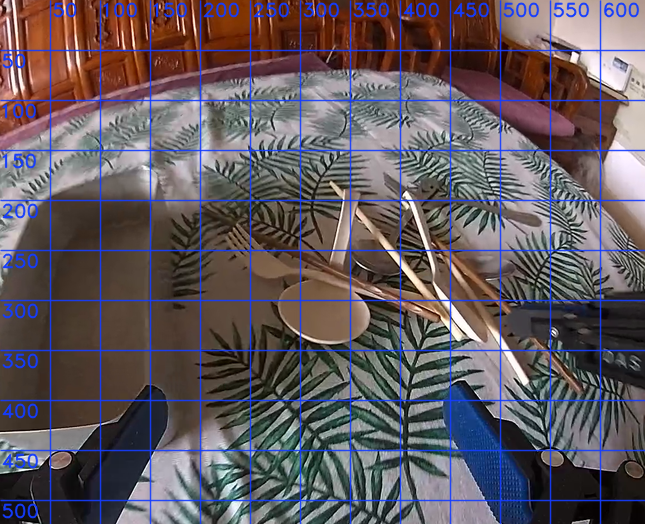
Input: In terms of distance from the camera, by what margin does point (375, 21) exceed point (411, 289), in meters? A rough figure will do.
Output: 0.47
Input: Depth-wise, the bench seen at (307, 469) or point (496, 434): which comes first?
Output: point (496, 434)
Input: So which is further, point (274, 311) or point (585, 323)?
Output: point (274, 311)
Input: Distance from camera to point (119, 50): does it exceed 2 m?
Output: no
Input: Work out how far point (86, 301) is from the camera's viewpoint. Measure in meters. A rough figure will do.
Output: 0.21
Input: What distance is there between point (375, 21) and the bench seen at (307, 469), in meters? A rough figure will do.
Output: 0.92
